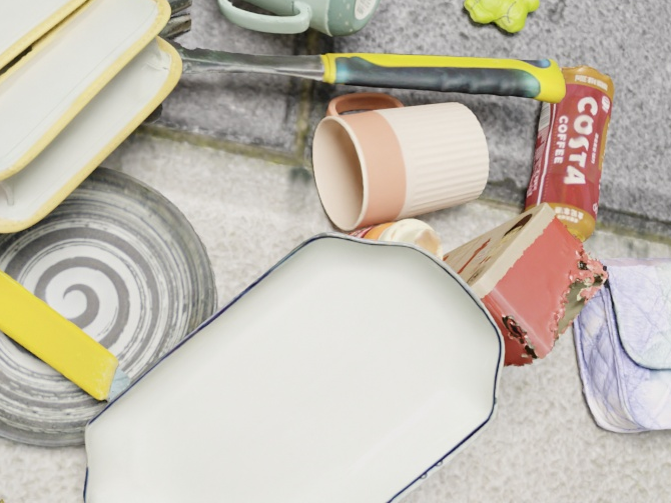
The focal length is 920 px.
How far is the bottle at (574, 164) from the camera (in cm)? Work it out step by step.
Edge pixels: (584, 64), (559, 219)
Physical size ≈ 12.8 cm
Size in pixels = √((584 - 559)² + (219 - 64)²) = 157 px
Depth = focal length × physical size / size in pixels = 920 × 12.8 / 157 = 75.0 cm
